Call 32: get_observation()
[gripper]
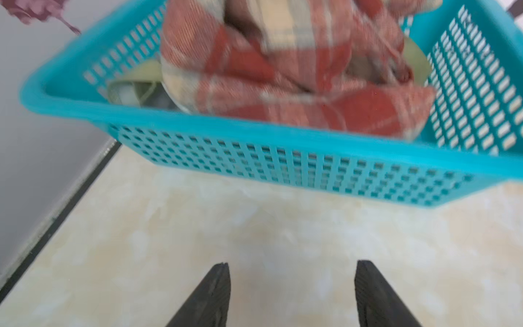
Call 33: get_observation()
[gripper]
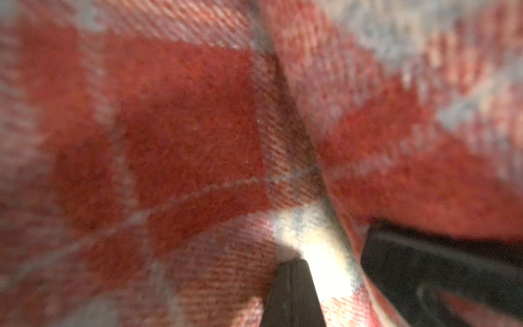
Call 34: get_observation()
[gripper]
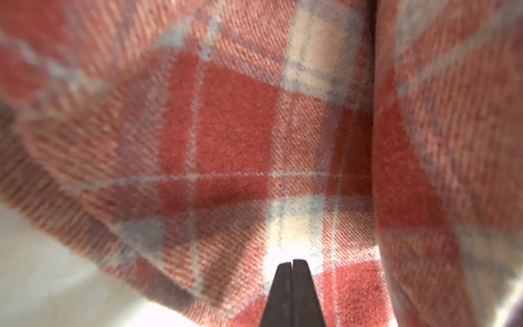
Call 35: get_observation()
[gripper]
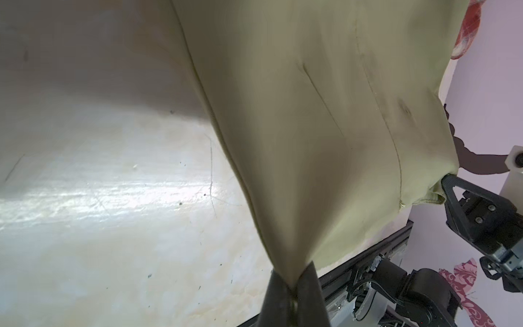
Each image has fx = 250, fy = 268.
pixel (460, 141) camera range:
64.8 centimetres
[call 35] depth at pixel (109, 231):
15.5 centimetres
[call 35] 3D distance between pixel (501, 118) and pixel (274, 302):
83.0 centimetres
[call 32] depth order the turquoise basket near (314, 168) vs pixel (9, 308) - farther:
Pixel (9, 308)
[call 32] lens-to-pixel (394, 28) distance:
19.9 centimetres
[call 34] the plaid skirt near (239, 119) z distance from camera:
9.2 centimetres
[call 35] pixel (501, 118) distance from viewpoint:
57.8 centimetres
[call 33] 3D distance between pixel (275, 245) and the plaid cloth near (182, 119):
4.9 centimetres
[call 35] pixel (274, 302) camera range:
7.5 centimetres
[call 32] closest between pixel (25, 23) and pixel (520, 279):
Pixel (520, 279)
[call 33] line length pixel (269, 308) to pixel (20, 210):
6.1 centimetres
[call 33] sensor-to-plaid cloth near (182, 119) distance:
6.5 centimetres
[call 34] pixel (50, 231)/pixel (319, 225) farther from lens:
Pixel (319, 225)
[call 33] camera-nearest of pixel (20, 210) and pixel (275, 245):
Pixel (20, 210)
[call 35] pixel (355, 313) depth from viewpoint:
53.8 centimetres
